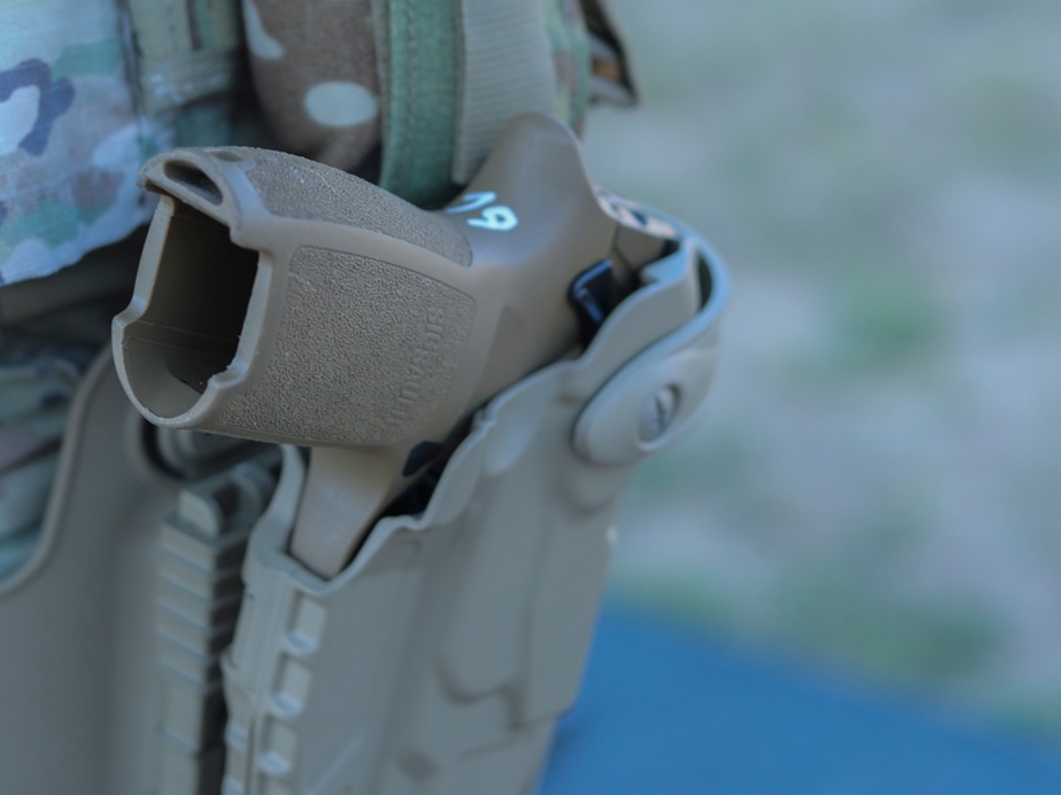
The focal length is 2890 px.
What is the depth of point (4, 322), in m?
0.675
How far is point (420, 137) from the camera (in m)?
0.654
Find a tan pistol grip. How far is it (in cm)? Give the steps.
Pixel: (360, 307)
Edge pixels: (118, 368), (669, 231)
Apparent size = sqrt((669 - 118)^2 + (368 - 231)^2) = 568 px
Physical size ≈ 11.5 cm
Depth = focal length * physical size / apparent size = 2890 * 11.5 / 568 = 58.5 cm
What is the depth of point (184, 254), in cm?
56.6
